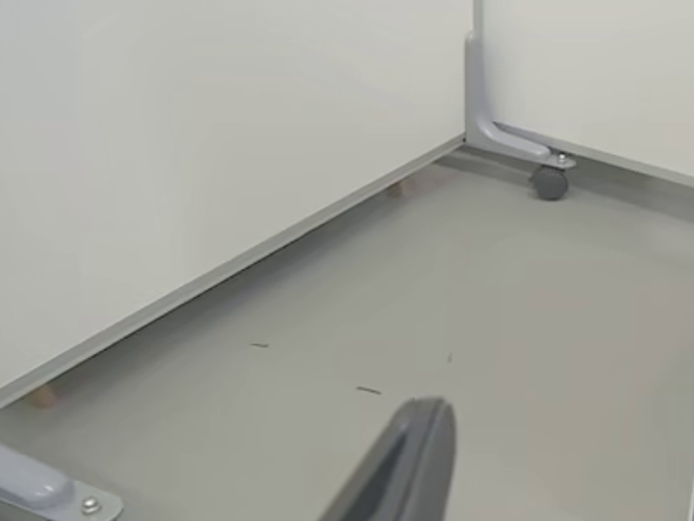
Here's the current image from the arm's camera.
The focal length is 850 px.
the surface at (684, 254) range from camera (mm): 1024
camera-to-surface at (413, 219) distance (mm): 1143
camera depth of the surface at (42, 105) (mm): 853
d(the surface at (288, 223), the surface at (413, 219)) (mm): 153
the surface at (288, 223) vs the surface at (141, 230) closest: surface at (141, 230)
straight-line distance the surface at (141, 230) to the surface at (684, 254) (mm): 607
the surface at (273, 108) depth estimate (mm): 1044
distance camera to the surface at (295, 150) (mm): 1088
